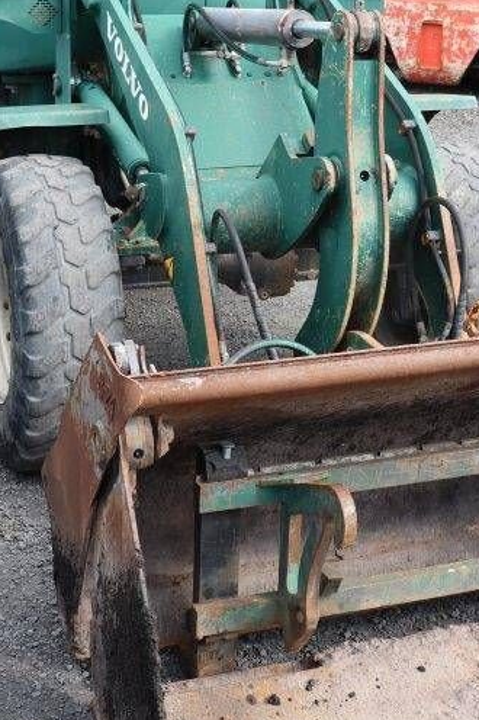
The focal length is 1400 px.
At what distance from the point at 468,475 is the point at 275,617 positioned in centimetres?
62

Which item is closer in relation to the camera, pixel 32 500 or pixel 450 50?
pixel 32 500

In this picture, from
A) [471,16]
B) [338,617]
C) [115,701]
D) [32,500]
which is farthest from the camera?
[471,16]

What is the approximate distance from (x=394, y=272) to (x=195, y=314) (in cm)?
78

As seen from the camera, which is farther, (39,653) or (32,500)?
(32,500)

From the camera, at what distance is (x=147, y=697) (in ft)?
9.74

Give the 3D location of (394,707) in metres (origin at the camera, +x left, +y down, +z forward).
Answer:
(-0.36, 0.81, 3.30)

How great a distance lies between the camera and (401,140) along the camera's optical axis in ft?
14.8

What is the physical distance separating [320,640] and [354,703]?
325 mm

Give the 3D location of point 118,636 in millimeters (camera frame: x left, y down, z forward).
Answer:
(264, 600, 3073)

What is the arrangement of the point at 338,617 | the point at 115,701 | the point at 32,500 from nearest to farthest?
the point at 115,701, the point at 338,617, the point at 32,500

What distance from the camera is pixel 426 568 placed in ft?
11.7

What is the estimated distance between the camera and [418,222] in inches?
174

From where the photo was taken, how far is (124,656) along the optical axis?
10.1ft

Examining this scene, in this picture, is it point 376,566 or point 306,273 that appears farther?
point 306,273

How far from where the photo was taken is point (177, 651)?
3.49m

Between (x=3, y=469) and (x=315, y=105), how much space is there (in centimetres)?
160

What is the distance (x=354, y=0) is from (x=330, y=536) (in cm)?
275

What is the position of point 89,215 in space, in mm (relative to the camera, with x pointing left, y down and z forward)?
(475, -456, 4405)

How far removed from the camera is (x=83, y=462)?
10.3 ft

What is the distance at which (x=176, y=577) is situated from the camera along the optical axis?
11.3 ft

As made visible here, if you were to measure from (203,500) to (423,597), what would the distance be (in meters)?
0.65

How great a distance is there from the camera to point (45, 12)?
5.16 meters
